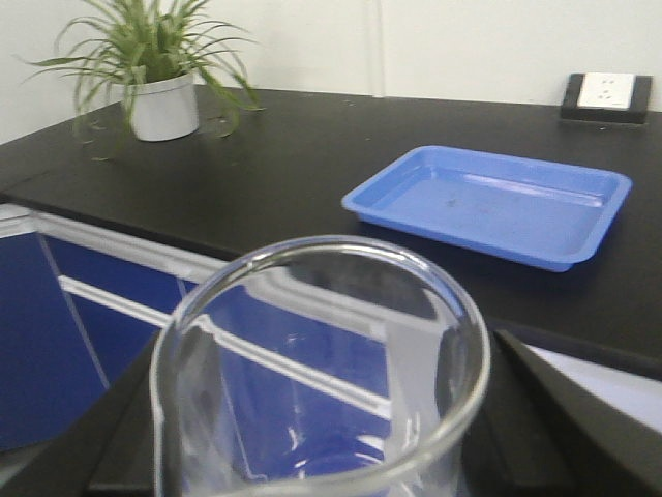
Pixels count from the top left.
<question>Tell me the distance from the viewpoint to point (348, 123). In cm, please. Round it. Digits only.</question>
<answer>113</answer>
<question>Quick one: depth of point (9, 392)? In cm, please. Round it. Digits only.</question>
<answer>123</answer>
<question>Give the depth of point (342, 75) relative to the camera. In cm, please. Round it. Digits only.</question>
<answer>134</answer>
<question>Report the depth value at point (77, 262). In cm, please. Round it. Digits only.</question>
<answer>104</answer>
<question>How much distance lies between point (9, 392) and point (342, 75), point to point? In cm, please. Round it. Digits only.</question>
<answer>113</answer>
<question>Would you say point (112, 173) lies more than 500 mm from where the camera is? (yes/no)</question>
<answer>Yes</answer>
